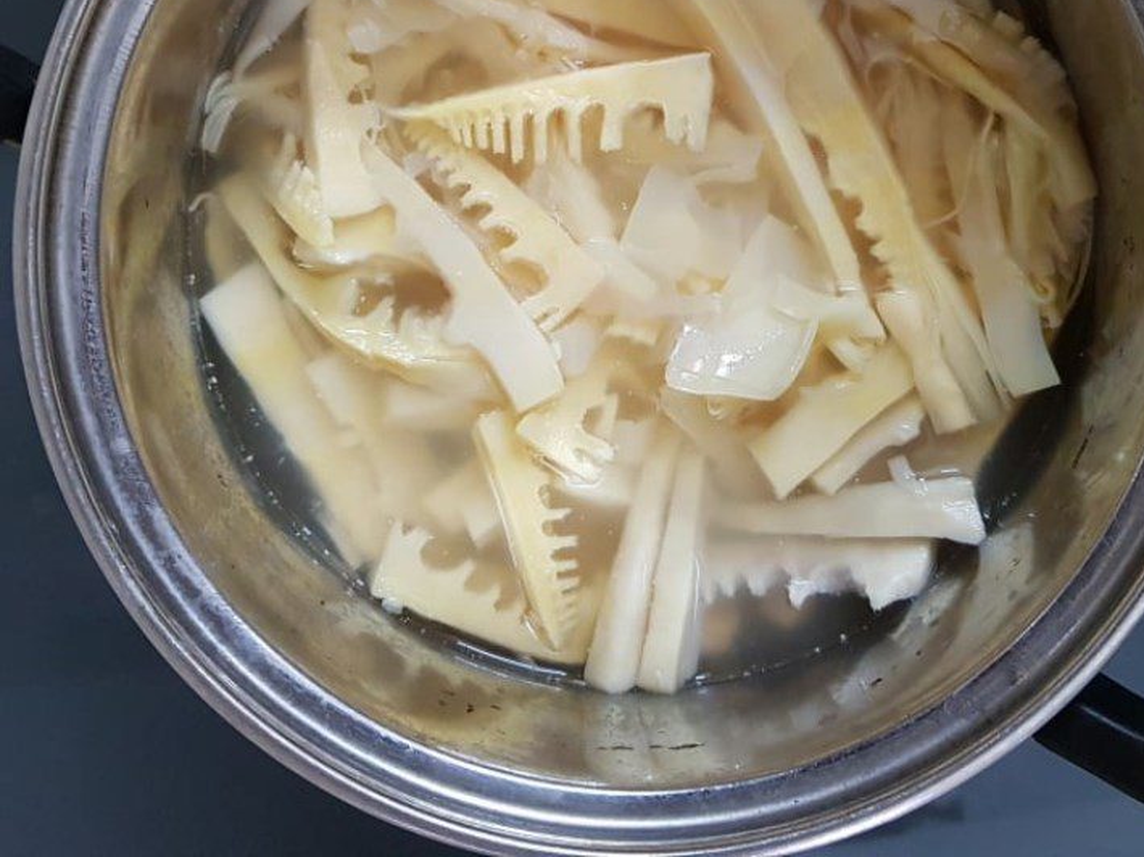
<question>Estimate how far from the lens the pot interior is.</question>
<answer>16 inches</answer>
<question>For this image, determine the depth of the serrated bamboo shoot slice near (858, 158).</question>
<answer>16 inches</answer>
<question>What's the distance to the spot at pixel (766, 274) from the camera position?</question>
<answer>16 inches</answer>
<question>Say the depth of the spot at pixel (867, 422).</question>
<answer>16 inches</answer>
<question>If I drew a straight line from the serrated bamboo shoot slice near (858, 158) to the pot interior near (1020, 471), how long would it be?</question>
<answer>3 inches</answer>
